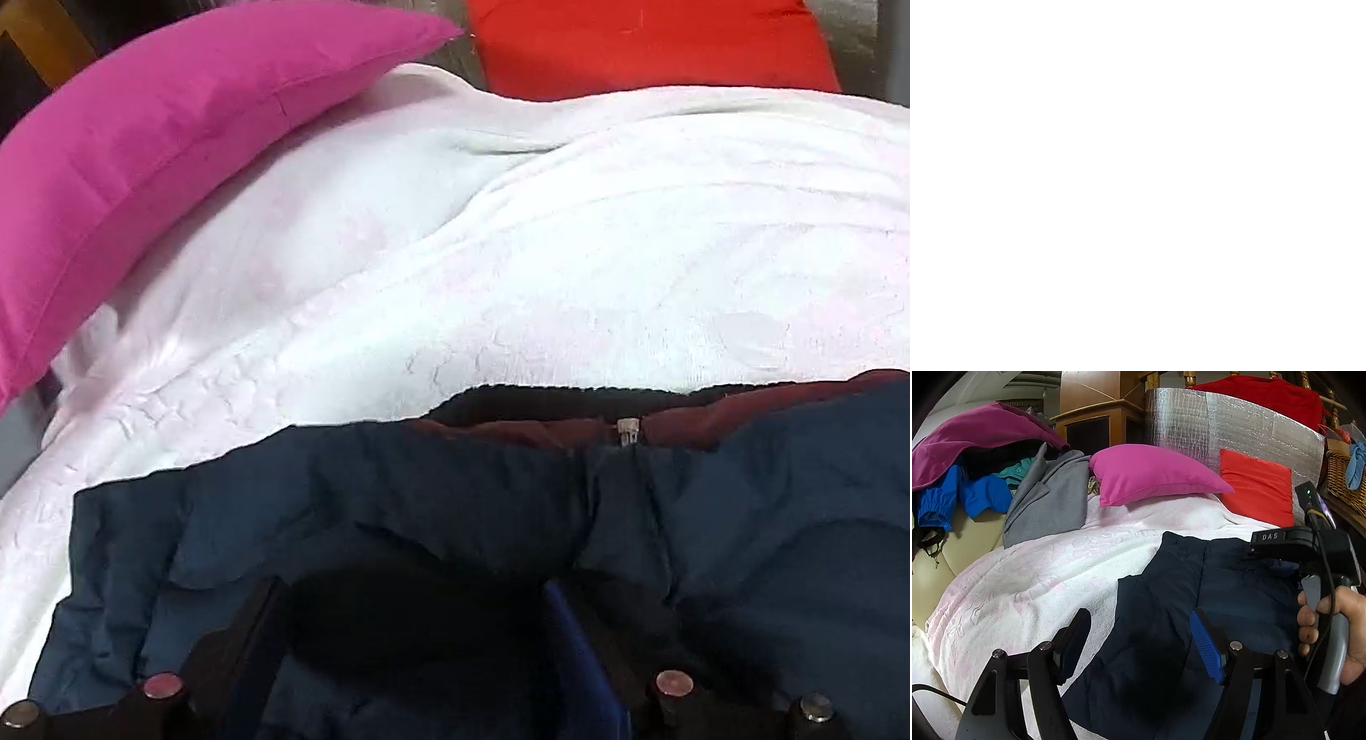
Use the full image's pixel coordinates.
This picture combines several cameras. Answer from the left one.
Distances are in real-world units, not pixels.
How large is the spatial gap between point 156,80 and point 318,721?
1.114 ft

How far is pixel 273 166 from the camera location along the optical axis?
323 millimetres

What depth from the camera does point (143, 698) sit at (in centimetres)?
5.7

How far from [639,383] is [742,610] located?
119 millimetres

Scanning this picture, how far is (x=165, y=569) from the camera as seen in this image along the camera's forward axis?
0.140m

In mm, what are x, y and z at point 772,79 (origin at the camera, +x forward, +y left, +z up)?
(365, -304, 290)

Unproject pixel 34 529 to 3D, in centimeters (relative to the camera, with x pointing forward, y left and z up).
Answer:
(27.5, 31.2, -10.6)

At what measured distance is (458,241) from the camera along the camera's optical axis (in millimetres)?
305

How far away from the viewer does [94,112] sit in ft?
0.777

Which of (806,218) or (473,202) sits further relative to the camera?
(473,202)

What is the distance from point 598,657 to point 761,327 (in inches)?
7.09

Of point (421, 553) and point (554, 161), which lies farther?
point (554, 161)

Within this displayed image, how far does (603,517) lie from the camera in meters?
0.119

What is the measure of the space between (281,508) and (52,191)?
0.851 feet

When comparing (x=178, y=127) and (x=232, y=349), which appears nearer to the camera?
(x=178, y=127)

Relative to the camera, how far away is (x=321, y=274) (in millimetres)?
322

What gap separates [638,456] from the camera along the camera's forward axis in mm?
129
